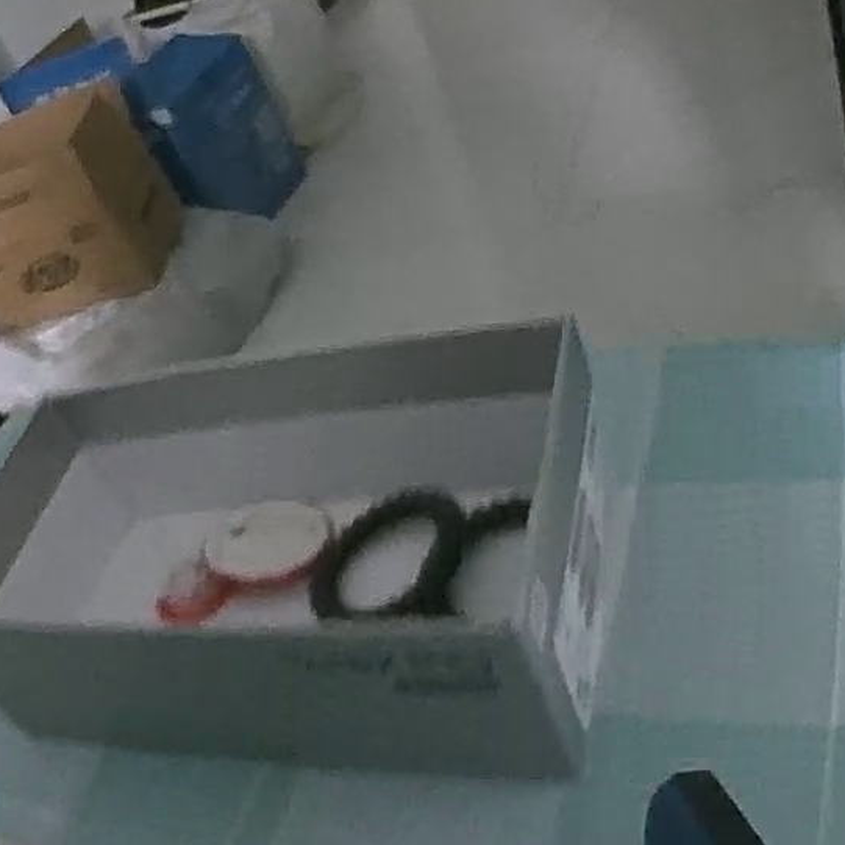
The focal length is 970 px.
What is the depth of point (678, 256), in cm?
100.1
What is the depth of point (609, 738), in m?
0.219
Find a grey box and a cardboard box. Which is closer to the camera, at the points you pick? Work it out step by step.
Grey box: pixel (105, 486), depth ≈ 33.7 cm
Cardboard box: pixel (53, 211), depth ≈ 107.4 cm
Comparison: 33.7 < 107.4
Closer: grey box
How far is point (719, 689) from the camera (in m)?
0.214
